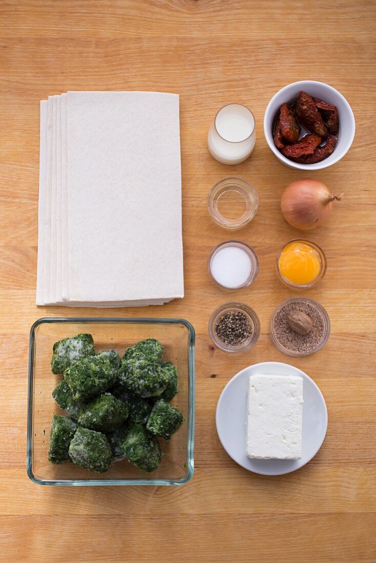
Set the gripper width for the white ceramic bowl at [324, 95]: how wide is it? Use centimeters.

Roughly 11.9 centimeters

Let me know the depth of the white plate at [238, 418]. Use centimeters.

Roughly 90.0 centimeters

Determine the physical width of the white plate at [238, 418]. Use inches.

Roughly 6.0 inches

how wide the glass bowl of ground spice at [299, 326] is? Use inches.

Roughly 3.2 inches

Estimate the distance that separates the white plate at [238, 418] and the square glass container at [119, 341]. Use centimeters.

Roughly 19.5 centimeters

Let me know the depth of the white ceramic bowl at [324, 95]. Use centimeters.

Roughly 89.2 centimeters

